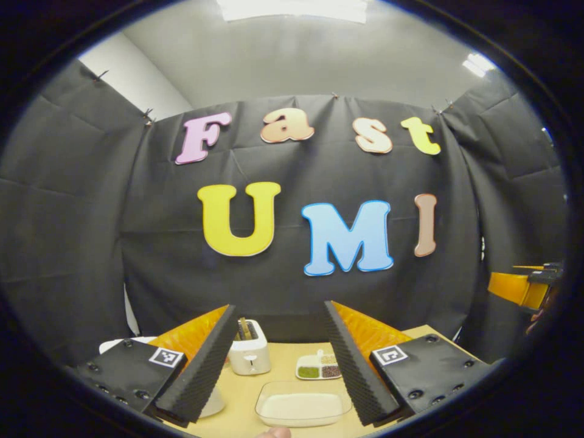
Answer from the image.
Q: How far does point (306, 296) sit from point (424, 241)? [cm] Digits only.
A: 52.7
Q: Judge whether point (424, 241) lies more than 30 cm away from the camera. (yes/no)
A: yes
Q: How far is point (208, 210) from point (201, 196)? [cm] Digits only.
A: 7.0
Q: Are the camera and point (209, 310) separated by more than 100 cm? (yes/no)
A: no
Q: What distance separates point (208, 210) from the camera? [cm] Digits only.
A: 64.6
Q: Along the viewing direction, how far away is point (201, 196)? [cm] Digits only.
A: 65.1
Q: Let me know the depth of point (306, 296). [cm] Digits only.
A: 62.2
